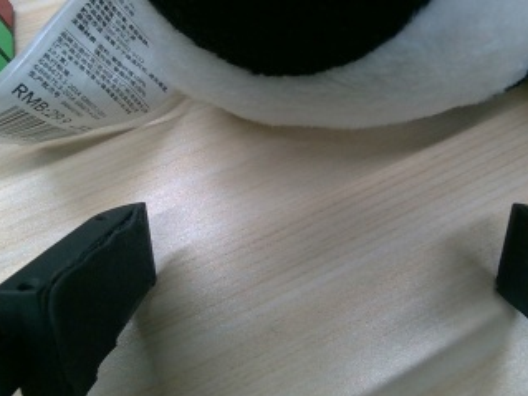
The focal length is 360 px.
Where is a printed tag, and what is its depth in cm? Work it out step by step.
Position in the image: (67, 73)
Opposite edges: (43, 28), (63, 136)
Size in pixels = √((63 - 43)² + (136 - 28)²) = 110 px
True size ≈ 3.0 cm
Distance from the camera = focal length · true size / size in pixels = 360 · 3.0 / 110 = 9.8 cm
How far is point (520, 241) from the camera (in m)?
0.078
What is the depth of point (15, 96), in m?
0.083
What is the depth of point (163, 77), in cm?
11.0
